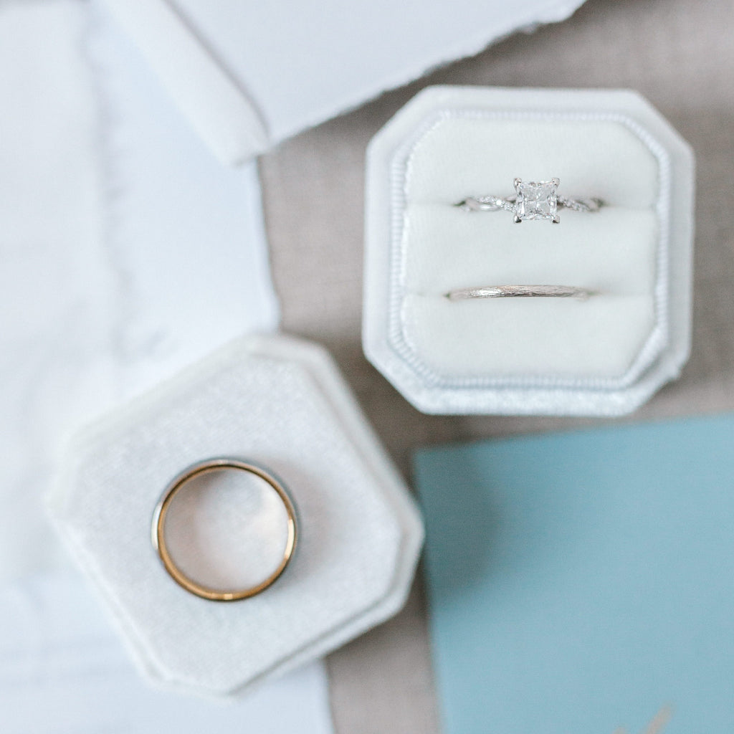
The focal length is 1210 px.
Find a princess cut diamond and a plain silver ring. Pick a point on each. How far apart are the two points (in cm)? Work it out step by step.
Princess cut diamond: pixel (536, 201), depth ~ 16.8 cm
Plain silver ring: pixel (520, 293), depth ~ 16.9 cm
Gap in the image plane ~ 1.3 cm
Depth gap = 16.9 - 16.8 = 0.1 cm
Straight-line distance = sqrt(gap in the image plane**2 + depth gap**2) = sqrt(1.3**2 + 0.1**2) = 1.3 cm
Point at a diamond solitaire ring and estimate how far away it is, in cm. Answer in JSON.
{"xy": [530, 202], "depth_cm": 16.9}
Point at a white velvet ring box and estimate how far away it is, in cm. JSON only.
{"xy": [322, 486], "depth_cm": 17.8}
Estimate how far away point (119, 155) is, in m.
0.194
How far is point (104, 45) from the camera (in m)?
0.194
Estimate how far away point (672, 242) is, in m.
0.182
